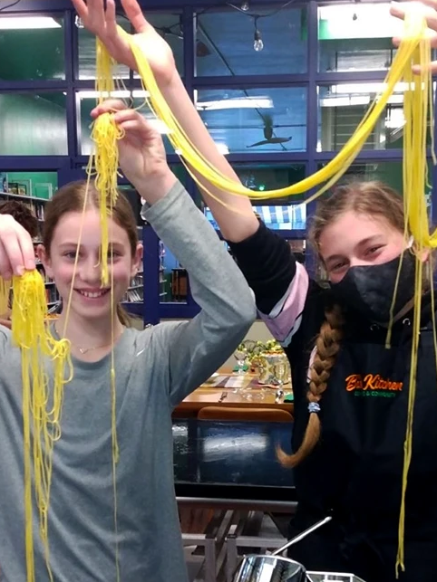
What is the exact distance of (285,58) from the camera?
6929 mm

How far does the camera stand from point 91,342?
1.43m

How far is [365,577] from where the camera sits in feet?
4.11

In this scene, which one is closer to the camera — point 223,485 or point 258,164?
point 223,485

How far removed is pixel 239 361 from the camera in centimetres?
519

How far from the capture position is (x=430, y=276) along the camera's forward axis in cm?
123

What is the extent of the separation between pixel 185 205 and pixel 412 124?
15.2 inches

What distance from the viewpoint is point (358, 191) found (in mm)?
1462

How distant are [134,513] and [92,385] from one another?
0.83 feet

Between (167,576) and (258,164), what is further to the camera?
(258,164)

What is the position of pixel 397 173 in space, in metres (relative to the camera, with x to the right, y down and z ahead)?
(1.36, -0.89, 5.59)

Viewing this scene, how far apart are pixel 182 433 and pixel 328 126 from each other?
12.4 feet

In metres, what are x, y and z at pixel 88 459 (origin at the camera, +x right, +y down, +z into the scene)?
(-0.24, 0.31, 1.34)

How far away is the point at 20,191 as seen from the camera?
30.7ft

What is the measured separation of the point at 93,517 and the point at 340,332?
566 mm

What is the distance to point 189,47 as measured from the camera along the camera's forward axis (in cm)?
598

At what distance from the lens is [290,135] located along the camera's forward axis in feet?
20.0

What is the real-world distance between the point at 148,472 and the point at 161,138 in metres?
0.62

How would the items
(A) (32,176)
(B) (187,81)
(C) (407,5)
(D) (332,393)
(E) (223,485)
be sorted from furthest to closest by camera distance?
1. (A) (32,176)
2. (B) (187,81)
3. (E) (223,485)
4. (D) (332,393)
5. (C) (407,5)

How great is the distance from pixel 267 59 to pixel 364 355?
6.16 m

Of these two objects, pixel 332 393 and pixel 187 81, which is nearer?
pixel 332 393

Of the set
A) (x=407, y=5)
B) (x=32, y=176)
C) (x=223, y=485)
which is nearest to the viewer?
(x=407, y=5)

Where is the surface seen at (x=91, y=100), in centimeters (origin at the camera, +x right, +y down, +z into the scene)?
(-109, -162, 639)
